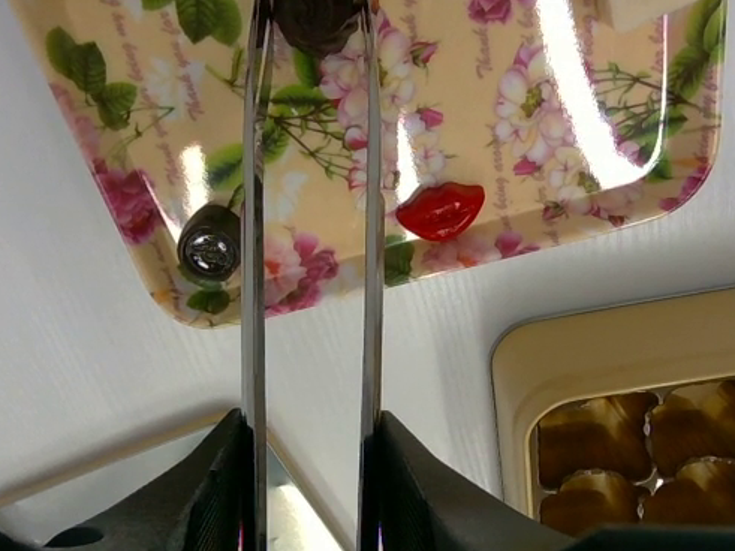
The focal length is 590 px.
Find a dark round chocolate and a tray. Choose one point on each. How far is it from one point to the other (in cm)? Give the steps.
Dark round chocolate: at (210, 241), depth ≈ 22.3 cm
Tray: at (586, 125), depth ≈ 20.8 cm
Difference in the image plane ≈ 14.2 cm
Depth difference = 22.3 - 20.8 = 1.5 cm
Distance = sqrt(difference in the image plane^2 + depth difference^2) = sqrt(14.2^2 + 1.5^2) = 14.3 cm
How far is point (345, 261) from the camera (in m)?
0.238
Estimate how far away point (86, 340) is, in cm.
26.6
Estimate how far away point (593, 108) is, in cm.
20.5
